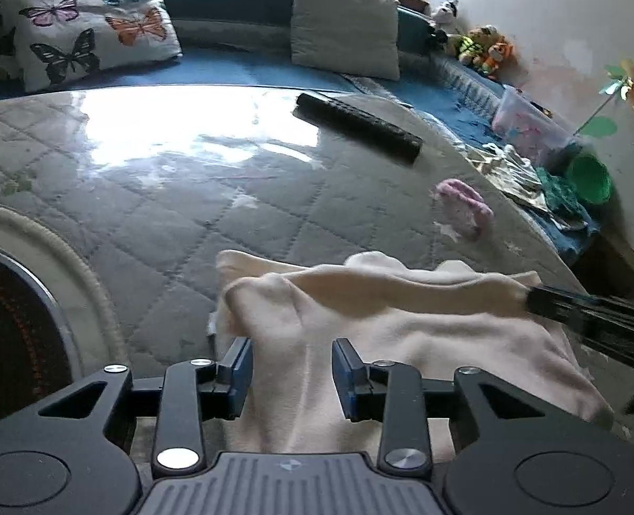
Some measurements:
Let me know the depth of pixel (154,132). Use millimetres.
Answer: Around 333 mm
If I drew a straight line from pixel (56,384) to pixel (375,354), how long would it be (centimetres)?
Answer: Around 17.0 cm
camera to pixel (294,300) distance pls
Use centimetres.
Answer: Around 21.2 cm
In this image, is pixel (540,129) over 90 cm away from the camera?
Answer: Yep
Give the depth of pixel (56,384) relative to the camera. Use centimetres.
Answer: Around 16.0 cm
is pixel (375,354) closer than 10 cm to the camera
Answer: Nope
